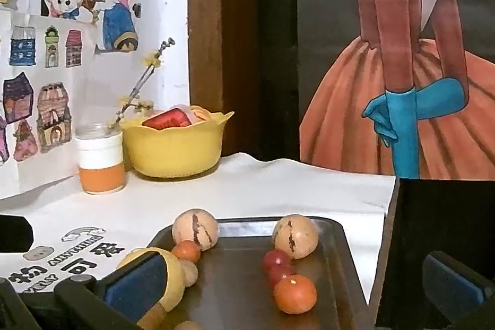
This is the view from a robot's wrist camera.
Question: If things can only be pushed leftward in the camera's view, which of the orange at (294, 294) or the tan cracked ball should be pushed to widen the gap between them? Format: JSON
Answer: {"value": "the tan cracked ball"}

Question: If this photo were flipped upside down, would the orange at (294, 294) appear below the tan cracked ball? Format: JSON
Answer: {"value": "no"}

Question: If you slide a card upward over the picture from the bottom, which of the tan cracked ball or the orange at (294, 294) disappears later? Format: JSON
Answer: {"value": "the tan cracked ball"}

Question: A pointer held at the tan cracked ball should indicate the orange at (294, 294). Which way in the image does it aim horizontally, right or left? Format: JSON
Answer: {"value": "right"}

